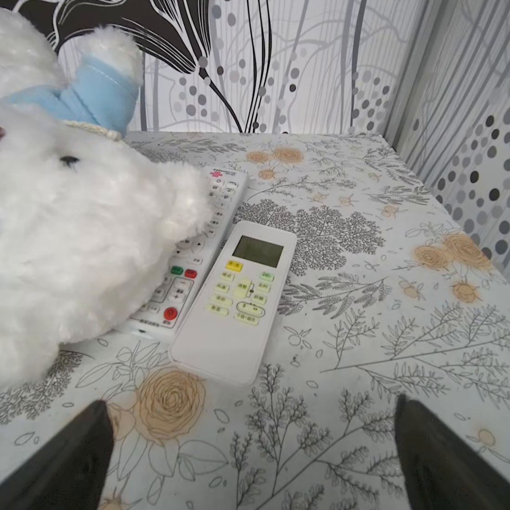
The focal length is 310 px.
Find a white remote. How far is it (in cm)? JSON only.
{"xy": [218, 348], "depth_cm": 18.4}
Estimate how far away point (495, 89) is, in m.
0.34
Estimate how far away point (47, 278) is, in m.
0.14
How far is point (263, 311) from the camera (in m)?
0.21
